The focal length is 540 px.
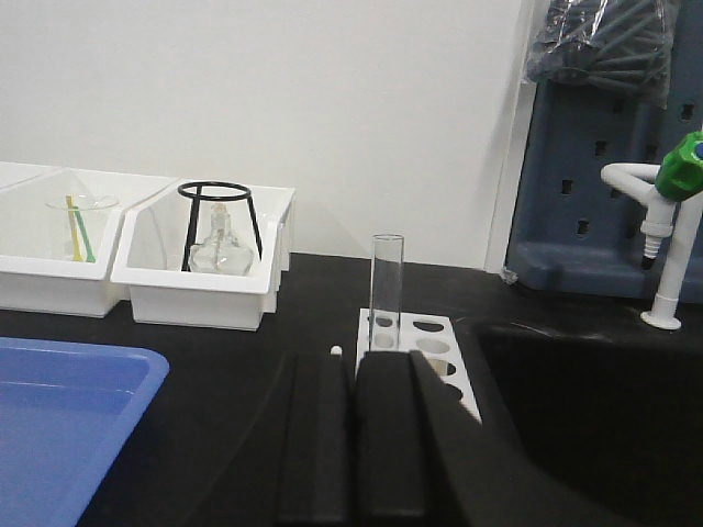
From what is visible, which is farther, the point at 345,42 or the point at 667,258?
the point at 345,42

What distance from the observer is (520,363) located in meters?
0.621

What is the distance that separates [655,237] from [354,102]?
1.391 feet

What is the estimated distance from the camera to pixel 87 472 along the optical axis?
317mm

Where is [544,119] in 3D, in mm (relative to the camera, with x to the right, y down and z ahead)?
(259, -172, 733)

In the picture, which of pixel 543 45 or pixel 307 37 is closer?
pixel 543 45

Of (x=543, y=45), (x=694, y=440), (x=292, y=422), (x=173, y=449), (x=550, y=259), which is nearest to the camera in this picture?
(x=292, y=422)

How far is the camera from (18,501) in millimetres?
331

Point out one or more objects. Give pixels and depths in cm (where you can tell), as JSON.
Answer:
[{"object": "clear plastic bag", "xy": [610, 43]}, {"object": "blue-grey pegboard panel", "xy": [593, 177]}, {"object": "dark sink basin", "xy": [593, 417], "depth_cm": 56.5}]

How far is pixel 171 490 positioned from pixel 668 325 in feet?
1.953

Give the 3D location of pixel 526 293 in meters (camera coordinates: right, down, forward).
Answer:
(0.236, 0.062, 0.733)

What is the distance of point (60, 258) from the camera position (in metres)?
0.622

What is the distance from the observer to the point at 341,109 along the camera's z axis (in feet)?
2.502

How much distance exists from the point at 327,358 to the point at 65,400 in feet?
1.306

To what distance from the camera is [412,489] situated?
75 mm

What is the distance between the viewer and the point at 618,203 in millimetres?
764

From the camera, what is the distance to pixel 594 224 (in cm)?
77.3

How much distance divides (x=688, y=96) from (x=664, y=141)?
0.062 m
